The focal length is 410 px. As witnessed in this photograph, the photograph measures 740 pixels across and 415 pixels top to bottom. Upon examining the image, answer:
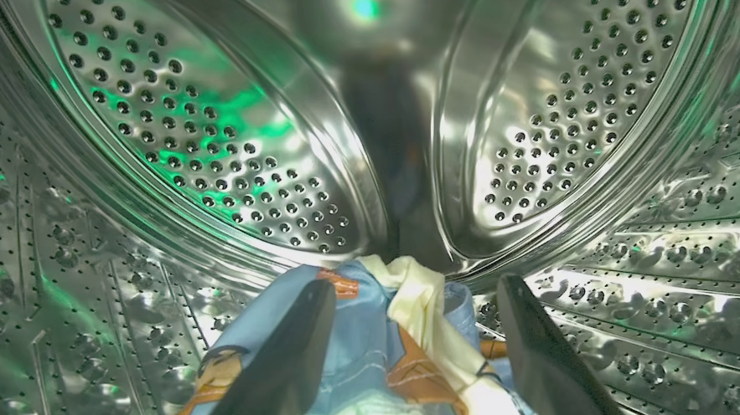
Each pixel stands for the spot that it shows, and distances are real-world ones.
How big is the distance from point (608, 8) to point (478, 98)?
0.356 feet

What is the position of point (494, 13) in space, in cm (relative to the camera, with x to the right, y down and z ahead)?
(8.6, -13.4, 27.8)

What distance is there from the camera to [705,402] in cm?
19.2

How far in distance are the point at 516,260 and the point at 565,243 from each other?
0.045m

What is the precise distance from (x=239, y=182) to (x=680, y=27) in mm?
361

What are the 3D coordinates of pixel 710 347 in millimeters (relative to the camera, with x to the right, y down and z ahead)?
(192, 80, 205)

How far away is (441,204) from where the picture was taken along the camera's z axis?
1.137ft

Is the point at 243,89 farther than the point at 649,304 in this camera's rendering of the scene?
Yes

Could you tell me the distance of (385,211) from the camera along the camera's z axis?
0.357 m

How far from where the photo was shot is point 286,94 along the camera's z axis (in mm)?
324

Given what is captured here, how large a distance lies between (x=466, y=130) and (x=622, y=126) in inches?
4.90

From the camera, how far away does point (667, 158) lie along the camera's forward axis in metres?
0.292

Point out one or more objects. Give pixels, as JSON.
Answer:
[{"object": "clothes", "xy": [395, 394]}]

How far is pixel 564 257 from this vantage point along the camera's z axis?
1.107ft

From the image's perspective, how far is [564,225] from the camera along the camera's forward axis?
34.0 cm

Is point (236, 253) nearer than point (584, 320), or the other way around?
point (584, 320)

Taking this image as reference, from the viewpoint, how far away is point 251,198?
371 mm
